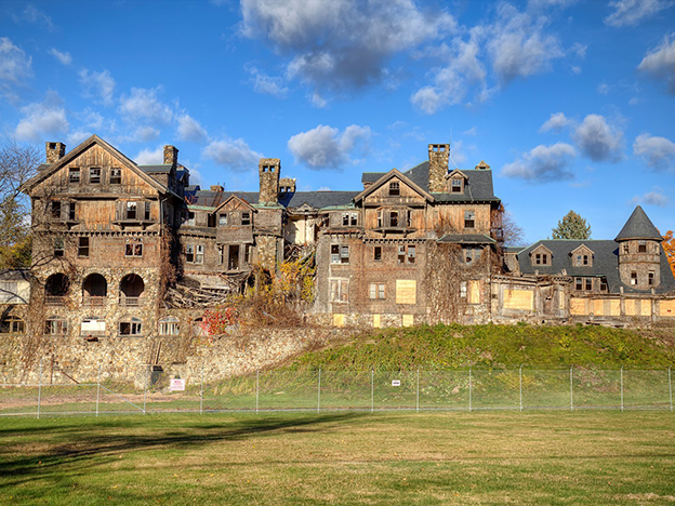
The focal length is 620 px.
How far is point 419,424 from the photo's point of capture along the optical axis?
26024 mm

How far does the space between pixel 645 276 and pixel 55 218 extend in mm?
49964

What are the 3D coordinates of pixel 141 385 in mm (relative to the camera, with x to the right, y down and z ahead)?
(-13719, 9259, 43628)

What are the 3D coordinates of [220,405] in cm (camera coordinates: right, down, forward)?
(-635, 828, 3376)

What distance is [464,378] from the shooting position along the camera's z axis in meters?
36.7

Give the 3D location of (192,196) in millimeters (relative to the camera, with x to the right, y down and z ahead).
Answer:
(-13771, -5378, 59066)

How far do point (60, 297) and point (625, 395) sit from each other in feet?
134

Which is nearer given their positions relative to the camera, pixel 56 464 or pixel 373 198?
pixel 56 464

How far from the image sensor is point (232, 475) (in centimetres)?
1598

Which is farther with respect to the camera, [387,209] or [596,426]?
[387,209]

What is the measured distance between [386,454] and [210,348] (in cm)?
2826

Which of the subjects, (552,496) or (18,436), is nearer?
(552,496)

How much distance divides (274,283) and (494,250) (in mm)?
18526

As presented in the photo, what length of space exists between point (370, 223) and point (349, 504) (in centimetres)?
3950

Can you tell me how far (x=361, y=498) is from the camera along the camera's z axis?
45.2 feet

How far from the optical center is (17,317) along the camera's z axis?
49.3 metres

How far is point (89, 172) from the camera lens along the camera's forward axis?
168ft

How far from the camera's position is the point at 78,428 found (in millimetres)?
24619

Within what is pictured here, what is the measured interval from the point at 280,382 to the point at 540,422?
1773 cm

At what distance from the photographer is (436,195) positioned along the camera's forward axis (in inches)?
2054

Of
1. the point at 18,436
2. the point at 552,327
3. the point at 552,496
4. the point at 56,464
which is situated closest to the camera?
the point at 552,496

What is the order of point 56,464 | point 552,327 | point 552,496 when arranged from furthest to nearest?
point 552,327, point 56,464, point 552,496

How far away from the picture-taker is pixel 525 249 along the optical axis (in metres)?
60.3
